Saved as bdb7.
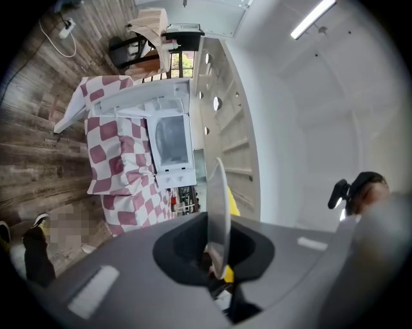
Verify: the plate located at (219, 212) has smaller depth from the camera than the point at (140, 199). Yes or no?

Yes

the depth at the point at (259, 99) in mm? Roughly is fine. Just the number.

1545

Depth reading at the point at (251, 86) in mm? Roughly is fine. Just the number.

1518

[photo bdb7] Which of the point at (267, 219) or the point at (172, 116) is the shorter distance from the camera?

point at (172, 116)

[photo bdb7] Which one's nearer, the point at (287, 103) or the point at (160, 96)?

point at (160, 96)

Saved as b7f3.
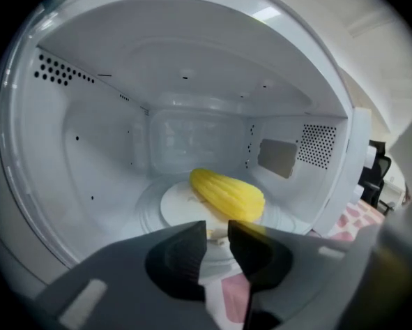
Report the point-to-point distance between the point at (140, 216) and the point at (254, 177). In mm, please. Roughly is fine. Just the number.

277

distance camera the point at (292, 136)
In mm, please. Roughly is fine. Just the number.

162

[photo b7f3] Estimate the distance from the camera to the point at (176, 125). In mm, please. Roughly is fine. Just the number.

269

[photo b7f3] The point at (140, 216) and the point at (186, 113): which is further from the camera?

point at (186, 113)

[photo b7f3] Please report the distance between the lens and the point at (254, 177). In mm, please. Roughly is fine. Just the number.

276

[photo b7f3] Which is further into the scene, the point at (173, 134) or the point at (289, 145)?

point at (173, 134)

